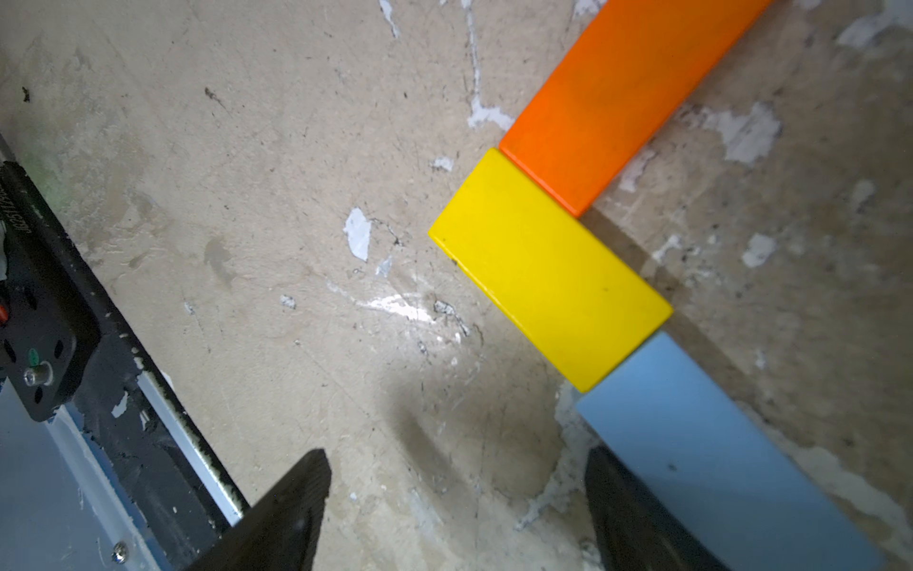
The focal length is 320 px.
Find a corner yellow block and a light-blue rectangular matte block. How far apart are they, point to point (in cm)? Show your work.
Corner yellow block: pixel (585, 308), depth: about 8.2 cm
Light-blue rectangular matte block: pixel (737, 492), depth: about 7.5 cm
Offset across the image: about 5.1 cm
Depth offset = 8.2 - 7.5 = 0.7 cm
Distance = sqrt(offset across the image^2 + depth offset^2) = sqrt(5.1^2 + 0.7^2) = 5.1 cm
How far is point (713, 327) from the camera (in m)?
0.086
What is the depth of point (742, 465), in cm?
7.4
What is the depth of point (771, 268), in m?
0.081
